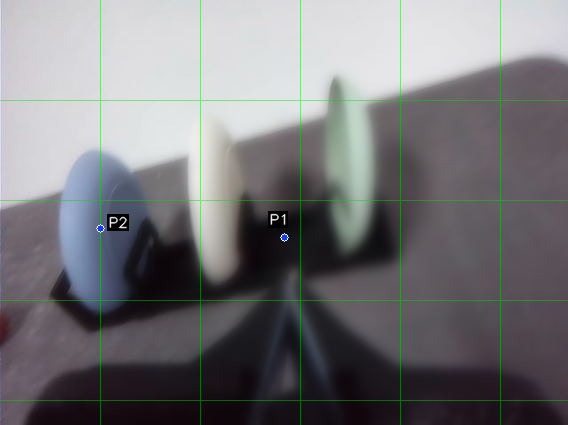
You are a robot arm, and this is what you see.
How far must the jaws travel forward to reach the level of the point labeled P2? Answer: 10.8 inches
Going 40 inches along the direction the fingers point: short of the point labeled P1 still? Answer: Nope
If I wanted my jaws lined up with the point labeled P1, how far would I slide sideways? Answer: Left by 0.3 inches
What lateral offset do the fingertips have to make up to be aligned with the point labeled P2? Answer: Left by 7.9 inches
